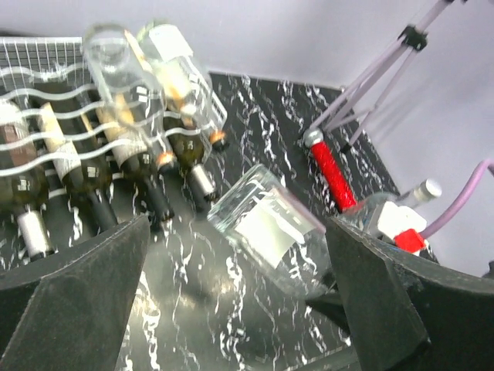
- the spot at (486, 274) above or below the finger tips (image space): below
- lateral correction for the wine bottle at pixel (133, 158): left
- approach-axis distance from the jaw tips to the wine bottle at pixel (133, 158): 277 mm
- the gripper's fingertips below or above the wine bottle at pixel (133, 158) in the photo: below
